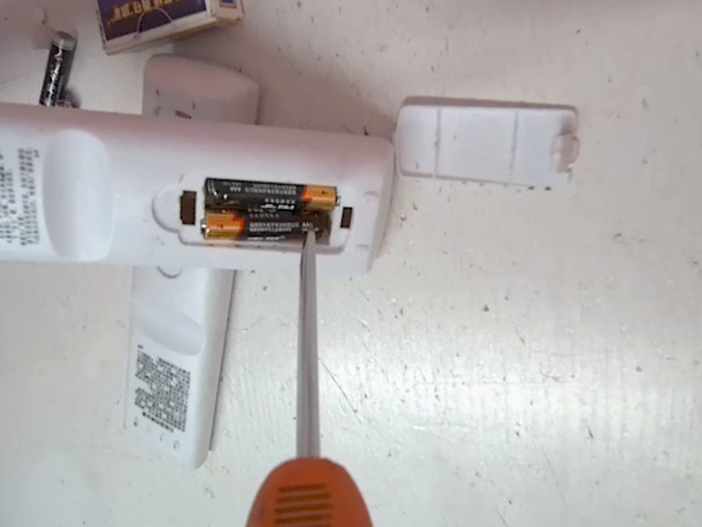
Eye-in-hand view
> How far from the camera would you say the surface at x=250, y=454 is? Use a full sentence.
Seen from the camera, the surface at x=250, y=454 lies at a depth of 30.6 cm.
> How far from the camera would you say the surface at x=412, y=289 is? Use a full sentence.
Seen from the camera, the surface at x=412, y=289 lies at a depth of 24.6 cm.
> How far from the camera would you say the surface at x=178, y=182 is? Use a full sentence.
Seen from the camera, the surface at x=178, y=182 lies at a depth of 20.0 cm.
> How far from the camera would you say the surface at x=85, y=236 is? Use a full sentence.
Seen from the camera, the surface at x=85, y=236 lies at a depth of 20.1 cm.
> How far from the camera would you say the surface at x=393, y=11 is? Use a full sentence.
Seen from the camera, the surface at x=393, y=11 lies at a depth of 22.2 cm.
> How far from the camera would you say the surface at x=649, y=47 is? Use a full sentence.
Seen from the camera, the surface at x=649, y=47 lies at a depth of 19.4 cm.
